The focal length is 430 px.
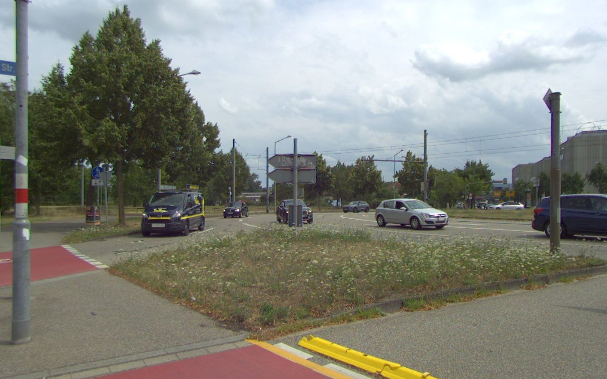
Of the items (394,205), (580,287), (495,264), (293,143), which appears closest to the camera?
(580,287)

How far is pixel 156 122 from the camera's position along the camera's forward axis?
2196cm

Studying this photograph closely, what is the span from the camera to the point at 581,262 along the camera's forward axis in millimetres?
8808

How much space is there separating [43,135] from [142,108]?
545 cm

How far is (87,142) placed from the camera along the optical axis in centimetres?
1965

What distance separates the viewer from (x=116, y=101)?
21301 millimetres

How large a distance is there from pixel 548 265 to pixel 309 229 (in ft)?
23.5

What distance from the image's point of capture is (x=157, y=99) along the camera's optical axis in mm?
21503

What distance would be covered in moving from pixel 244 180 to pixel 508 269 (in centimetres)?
6122

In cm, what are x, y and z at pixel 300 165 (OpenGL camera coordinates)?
(-11, 81, -1519)

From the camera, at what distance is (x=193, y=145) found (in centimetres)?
4047

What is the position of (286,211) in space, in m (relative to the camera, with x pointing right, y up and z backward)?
(-0.62, -0.75, -15.15)

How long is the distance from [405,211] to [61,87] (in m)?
18.4

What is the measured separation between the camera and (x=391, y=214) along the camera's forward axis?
22.3 m

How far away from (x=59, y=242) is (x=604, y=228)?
18.6m

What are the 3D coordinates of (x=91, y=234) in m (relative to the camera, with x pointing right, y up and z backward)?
(-8.62, -1.74, -16.80)

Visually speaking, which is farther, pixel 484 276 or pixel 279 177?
pixel 279 177

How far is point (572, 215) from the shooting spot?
1573cm

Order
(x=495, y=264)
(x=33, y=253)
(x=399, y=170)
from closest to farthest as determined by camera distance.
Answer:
(x=495, y=264)
(x=33, y=253)
(x=399, y=170)

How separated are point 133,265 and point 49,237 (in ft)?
32.8

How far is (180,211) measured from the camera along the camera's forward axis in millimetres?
18583

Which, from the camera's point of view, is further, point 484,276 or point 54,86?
point 54,86

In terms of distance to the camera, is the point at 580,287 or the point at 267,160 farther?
the point at 267,160
